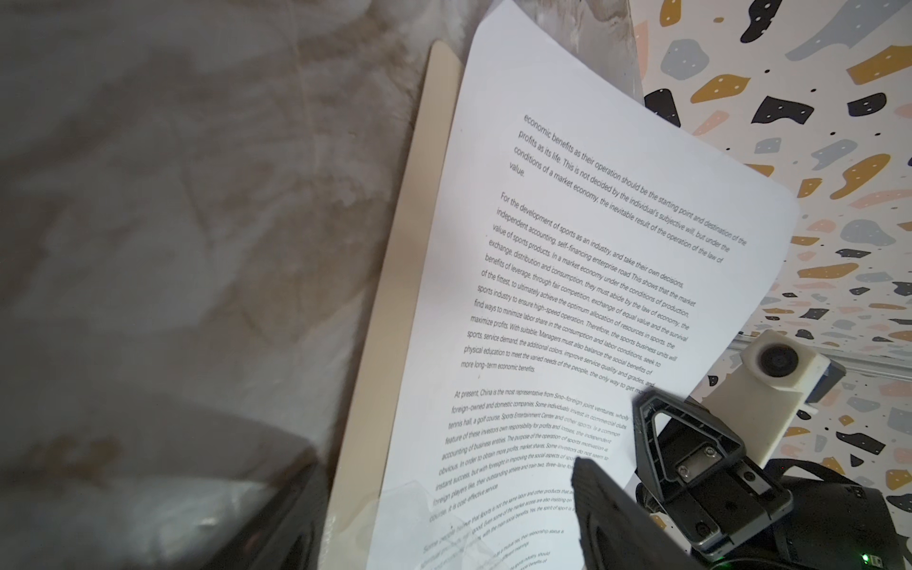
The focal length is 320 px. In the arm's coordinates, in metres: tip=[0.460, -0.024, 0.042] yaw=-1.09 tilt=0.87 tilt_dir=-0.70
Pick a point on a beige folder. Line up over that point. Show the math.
Beige folder: pixel (346, 531)
Spot straight below the gripper: (387, 443)
Error right in the picture ~ -0.017 m
Error up in the picture ~ -0.022 m
Picture right, in the arm's axes = (cos(yaw), sin(yaw)) = (cos(-1.09), sin(-1.09)) = (0.462, -0.887)
Picture up, in the arm's axes = (-sin(yaw), cos(yaw)) = (0.887, 0.462)
Move = error right * picture right + error up * picture up = -0.017 * (0.462, -0.887) + (-0.022) * (0.887, 0.462) = (-0.027, 0.005) m
New position = tip + move = (0.460, -0.024) + (-0.027, 0.005) = (0.433, -0.019) m
Length of the move = sqrt((-0.027)**2 + 0.005**2) = 0.027 m
Lined up before the move (within 0.02 m)? 0.027 >= 0.02, so no
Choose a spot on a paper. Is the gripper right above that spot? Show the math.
Paper: pixel (609, 242)
Spot straight below the gripper: (387, 443)
Error right in the picture ~ 0.125 m
Error up in the picture ~ 0.065 m
Picture right, in the arm's axes = (cos(yaw), sin(yaw)) = (cos(-1.09), sin(-1.09)) = (0.462, -0.887)
Picture up, in the arm's axes = (-sin(yaw), cos(yaw)) = (0.887, 0.462)
Move = error right * picture right + error up * picture up = 0.125 * (0.462, -0.887) + 0.065 * (0.887, 0.462) = (0.115, -0.081) m
New position = tip + move = (0.460, -0.024) + (0.115, -0.081) = (0.575, -0.105) m
Length of the move = sqrt(0.115**2 + (-0.081)**2) = 0.141 m
Lined up (within 0.02 m)? 0.141 >= 0.02, so no
